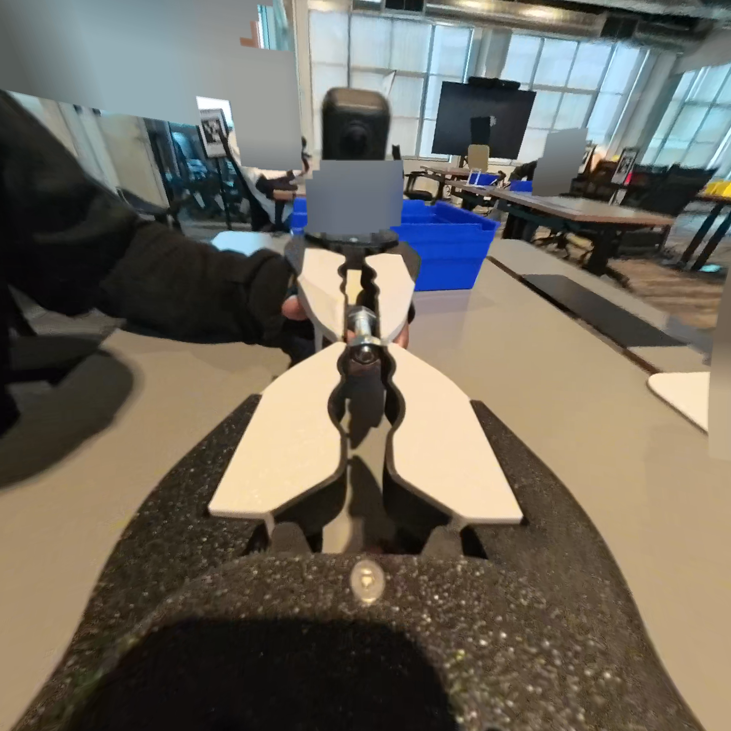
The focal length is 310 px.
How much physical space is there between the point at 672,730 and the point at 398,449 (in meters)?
0.054

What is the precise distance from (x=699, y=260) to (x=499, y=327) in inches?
192.33

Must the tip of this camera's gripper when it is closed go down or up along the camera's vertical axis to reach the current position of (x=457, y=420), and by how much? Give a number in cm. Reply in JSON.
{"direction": "down", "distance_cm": 2.6}

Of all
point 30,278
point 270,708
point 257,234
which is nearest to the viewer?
point 270,708

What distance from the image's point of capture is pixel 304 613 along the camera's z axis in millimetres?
45

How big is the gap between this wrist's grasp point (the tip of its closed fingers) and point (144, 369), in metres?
0.253

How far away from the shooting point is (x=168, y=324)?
32.8 centimetres

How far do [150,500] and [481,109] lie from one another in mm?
6495

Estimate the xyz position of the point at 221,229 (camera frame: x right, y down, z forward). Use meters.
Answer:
(-1.830, -1.733, 3.895)

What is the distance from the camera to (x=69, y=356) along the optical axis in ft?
1.282

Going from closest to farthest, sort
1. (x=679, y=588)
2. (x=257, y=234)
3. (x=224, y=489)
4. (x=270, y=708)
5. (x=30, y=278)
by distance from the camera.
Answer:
1. (x=270, y=708)
2. (x=224, y=489)
3. (x=679, y=588)
4. (x=30, y=278)
5. (x=257, y=234)

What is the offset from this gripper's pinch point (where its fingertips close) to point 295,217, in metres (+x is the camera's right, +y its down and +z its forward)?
(-0.123, -0.252, 0.401)

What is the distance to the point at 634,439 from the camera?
25.4 centimetres

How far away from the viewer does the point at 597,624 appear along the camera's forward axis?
0.047 m

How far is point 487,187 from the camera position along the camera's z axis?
10.115ft

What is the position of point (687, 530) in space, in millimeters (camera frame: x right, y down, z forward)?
(203, 104, 193)

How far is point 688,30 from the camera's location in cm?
471.6

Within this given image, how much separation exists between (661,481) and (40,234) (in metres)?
0.539

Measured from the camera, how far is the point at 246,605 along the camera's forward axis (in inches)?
1.80

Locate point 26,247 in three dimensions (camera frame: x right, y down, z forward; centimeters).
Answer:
(-29.4, -10.3, 26.7)

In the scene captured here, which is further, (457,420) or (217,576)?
(457,420)

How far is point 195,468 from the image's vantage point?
70 mm

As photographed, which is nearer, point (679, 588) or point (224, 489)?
point (224, 489)

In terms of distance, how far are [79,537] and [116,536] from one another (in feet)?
0.064

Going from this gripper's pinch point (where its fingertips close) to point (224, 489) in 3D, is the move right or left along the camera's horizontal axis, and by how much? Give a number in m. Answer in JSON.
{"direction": "left", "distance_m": 0.030}

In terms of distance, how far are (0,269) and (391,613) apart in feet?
1.334

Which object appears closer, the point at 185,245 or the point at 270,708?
the point at 270,708
